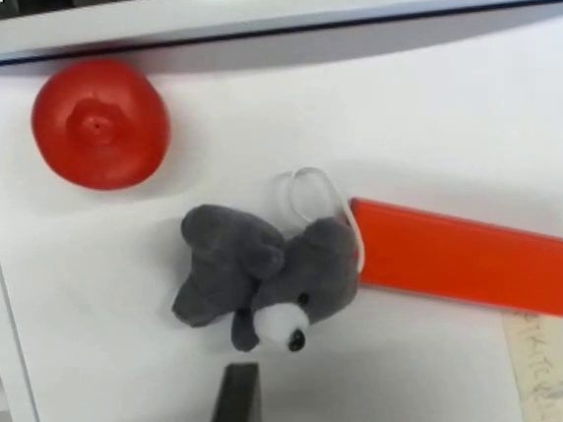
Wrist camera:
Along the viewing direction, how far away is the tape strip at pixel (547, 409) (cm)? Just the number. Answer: 30.4
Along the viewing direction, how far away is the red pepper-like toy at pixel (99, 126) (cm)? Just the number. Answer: 21.0
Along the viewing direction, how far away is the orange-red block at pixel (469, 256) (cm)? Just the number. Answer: 26.6
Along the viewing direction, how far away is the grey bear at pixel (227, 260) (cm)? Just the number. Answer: 24.0
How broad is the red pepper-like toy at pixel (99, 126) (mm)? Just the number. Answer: 39
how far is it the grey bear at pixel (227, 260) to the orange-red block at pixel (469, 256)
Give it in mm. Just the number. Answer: 89
